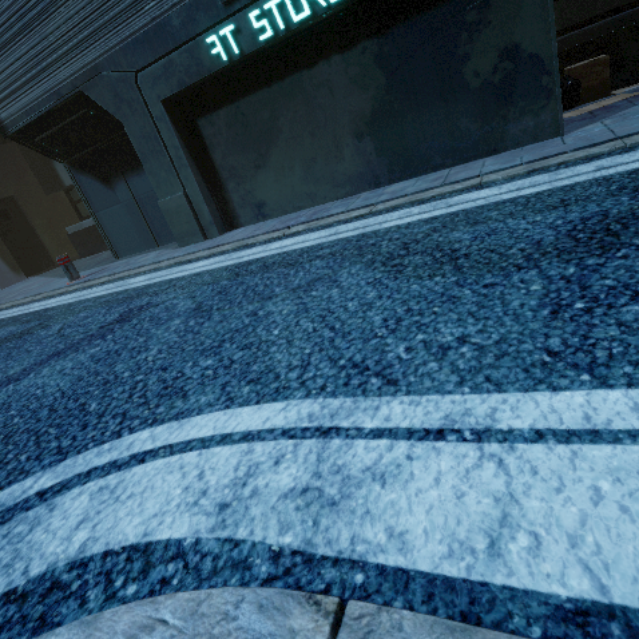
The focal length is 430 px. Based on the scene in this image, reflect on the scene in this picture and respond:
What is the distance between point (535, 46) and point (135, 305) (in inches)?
211

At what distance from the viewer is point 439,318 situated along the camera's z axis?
2.26 meters

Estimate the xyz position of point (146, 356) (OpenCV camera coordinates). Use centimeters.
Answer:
(-134, 29, 327)

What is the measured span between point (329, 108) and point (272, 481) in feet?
18.5

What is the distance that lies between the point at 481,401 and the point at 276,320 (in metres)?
1.74

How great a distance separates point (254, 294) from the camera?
3.77 metres

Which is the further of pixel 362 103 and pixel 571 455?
pixel 362 103

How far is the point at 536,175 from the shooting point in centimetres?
428

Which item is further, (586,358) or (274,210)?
(274,210)

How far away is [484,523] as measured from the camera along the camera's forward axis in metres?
1.15

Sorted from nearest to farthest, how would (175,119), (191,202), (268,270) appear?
1. (268,270)
2. (175,119)
3. (191,202)

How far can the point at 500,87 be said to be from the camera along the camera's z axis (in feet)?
17.0

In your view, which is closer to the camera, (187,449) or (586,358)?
(586,358)

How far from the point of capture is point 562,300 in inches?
79.8

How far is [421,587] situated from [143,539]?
1013 millimetres

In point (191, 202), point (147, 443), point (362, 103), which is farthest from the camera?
point (191, 202)

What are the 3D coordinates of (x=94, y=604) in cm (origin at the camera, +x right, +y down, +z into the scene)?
(-73, 93, 134)

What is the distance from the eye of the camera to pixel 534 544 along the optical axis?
1069 mm

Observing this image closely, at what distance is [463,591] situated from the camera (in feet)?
3.38

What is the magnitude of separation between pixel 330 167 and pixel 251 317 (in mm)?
3877

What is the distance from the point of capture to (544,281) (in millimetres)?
2244

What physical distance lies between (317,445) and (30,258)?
16237 millimetres

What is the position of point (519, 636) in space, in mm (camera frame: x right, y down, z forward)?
(413, 658, 869)
